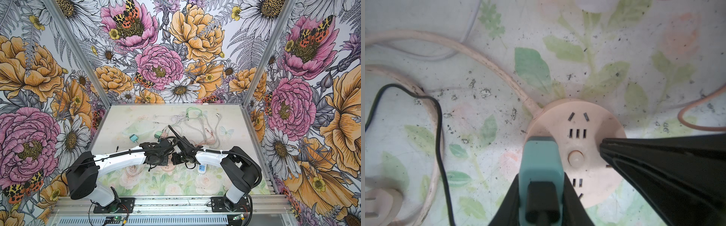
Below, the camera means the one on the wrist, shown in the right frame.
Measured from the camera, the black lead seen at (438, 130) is 138 mm away.
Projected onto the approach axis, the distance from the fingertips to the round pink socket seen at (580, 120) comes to 35 mm.
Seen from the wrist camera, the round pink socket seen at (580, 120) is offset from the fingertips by 36 mm right.
